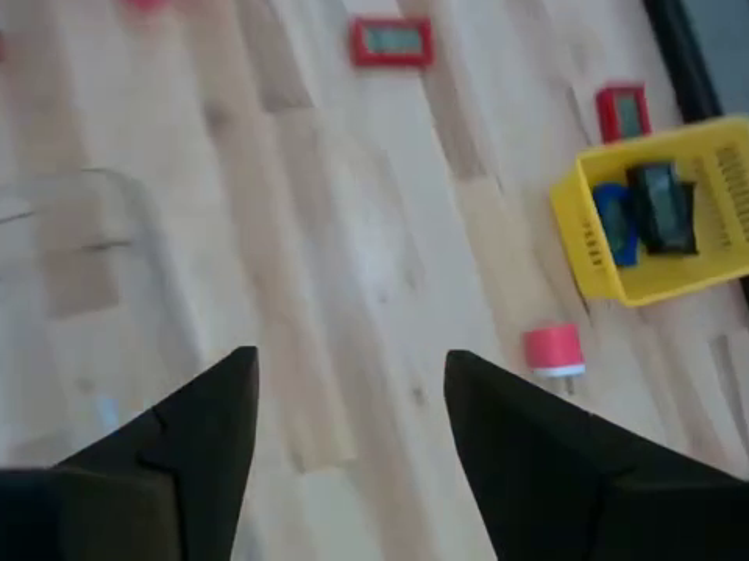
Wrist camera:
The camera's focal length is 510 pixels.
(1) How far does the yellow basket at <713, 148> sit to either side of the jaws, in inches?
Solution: right 12.3 in
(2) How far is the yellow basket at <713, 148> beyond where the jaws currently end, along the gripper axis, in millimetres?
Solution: 317 mm
